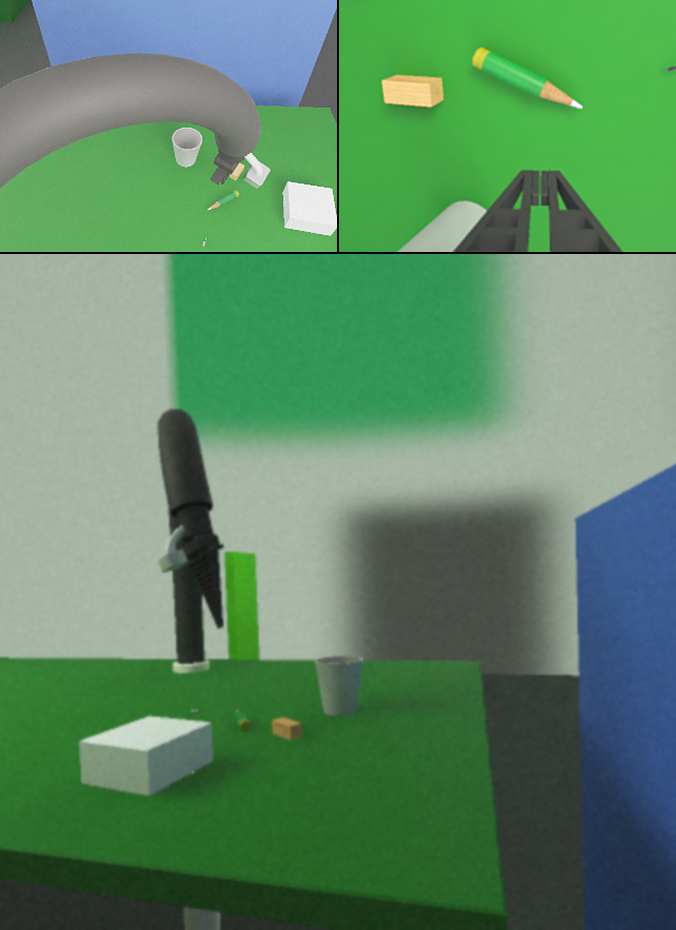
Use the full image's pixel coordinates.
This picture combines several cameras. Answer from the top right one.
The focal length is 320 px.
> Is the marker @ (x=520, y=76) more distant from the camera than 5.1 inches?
Yes.
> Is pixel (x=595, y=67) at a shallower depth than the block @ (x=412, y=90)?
Yes.
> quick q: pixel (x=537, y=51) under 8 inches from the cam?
No.
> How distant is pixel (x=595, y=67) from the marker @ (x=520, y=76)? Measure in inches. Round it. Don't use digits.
Two inches.
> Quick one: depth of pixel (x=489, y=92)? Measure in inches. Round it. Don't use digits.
Eleven inches.
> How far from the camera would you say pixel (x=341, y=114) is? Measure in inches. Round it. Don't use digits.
Thirteen inches.
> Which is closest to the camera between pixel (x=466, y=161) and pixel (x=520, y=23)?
Pixel (x=520, y=23).
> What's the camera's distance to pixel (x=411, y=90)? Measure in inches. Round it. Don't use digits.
Eleven inches.
